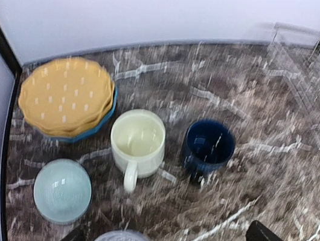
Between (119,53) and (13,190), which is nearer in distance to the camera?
(13,190)

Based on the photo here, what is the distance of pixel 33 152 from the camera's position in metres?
0.39

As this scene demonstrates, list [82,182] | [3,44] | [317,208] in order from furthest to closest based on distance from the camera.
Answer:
[3,44] > [317,208] > [82,182]

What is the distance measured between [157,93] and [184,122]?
0.319 ft

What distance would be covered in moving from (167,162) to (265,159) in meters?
0.23

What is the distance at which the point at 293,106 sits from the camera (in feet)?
1.67

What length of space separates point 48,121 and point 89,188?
14.5 cm

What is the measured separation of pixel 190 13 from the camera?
53.3 centimetres

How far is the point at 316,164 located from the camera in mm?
424

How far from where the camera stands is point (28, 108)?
0.35 meters

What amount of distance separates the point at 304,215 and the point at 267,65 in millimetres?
449

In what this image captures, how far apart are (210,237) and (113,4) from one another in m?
0.57

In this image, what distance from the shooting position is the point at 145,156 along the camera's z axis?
1.075 feet

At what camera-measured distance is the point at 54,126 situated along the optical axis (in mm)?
344

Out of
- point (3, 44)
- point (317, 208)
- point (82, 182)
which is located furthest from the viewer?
point (3, 44)

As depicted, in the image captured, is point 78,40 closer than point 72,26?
No

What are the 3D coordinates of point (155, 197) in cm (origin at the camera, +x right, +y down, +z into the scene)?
(-0.9, 14.3, 37.2)

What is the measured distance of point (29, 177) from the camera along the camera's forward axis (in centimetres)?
36.5

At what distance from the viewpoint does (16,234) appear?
30.3 centimetres

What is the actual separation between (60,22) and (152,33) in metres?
0.26

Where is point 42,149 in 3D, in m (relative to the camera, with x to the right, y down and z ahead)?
(-0.256, 0.061, 0.399)

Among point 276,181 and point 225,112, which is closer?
point 276,181

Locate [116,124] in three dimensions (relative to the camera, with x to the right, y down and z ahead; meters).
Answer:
(-0.073, 0.007, 0.347)
